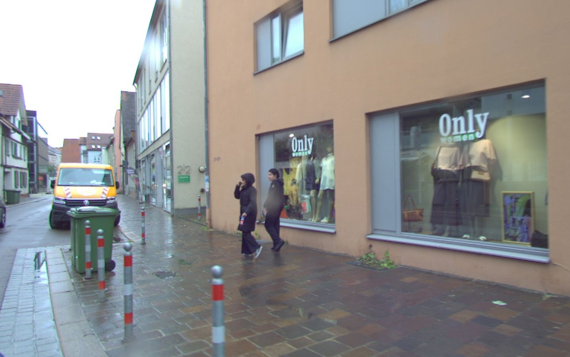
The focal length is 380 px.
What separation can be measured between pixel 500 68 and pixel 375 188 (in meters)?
2.85

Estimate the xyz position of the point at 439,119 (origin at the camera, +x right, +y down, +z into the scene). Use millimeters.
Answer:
(2740, -1011, 6621)

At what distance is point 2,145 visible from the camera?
3545 cm

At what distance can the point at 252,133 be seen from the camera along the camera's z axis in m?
10.1

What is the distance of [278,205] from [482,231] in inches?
152

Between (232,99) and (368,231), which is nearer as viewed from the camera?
(368,231)

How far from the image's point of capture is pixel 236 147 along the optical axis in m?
10.8

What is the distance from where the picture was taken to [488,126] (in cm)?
541

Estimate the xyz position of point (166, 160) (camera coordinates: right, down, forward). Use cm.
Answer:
(-559, -85, 1839)

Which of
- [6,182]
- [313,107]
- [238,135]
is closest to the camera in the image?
[313,107]

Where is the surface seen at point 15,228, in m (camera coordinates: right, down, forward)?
(-9.13, 1.64, 13.54)

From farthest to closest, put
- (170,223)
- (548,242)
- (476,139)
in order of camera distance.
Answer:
(170,223) > (476,139) > (548,242)

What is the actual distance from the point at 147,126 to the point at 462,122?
23.6 m

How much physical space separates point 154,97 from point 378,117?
17.3 m

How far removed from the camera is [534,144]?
215 inches

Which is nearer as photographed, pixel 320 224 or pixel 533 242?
pixel 533 242

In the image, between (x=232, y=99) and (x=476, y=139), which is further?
(x=232, y=99)

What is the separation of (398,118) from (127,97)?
48171mm

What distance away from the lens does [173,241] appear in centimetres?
1604

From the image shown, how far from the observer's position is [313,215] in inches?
381

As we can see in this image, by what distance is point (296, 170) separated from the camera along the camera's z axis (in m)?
10.6

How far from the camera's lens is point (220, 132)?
1158 centimetres

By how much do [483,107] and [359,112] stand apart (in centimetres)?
228
